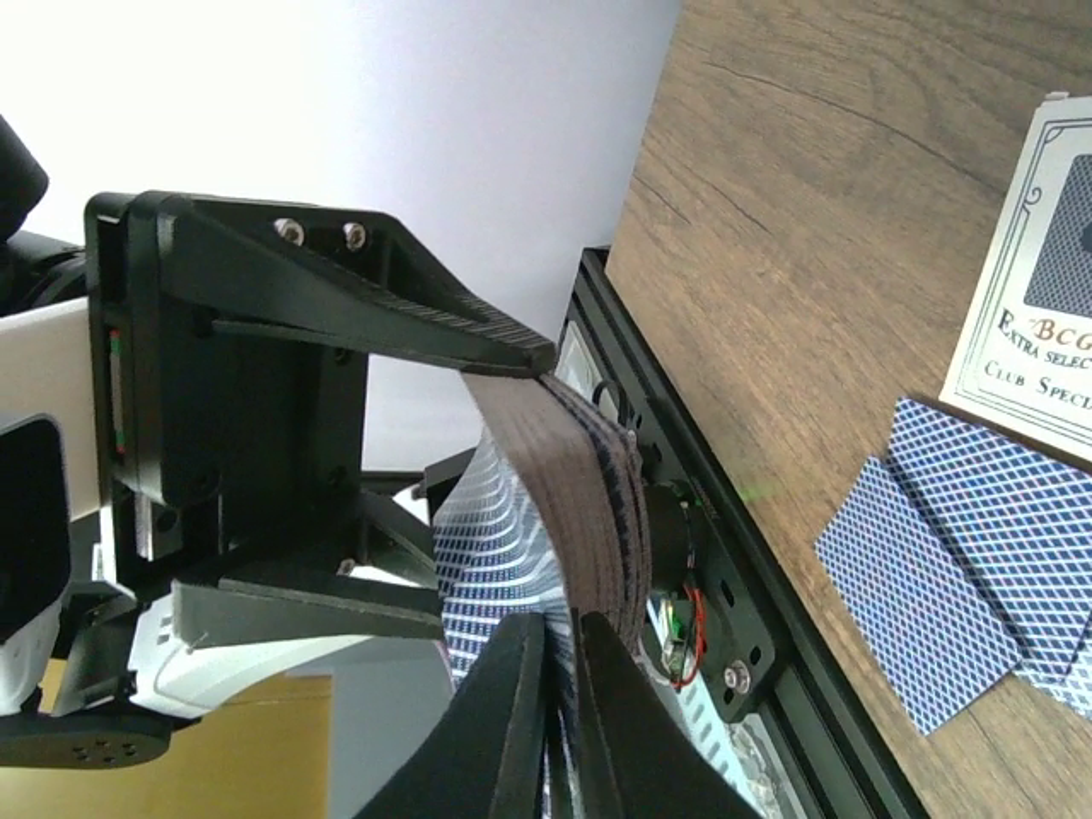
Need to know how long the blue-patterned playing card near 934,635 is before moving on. 8.3 centimetres.
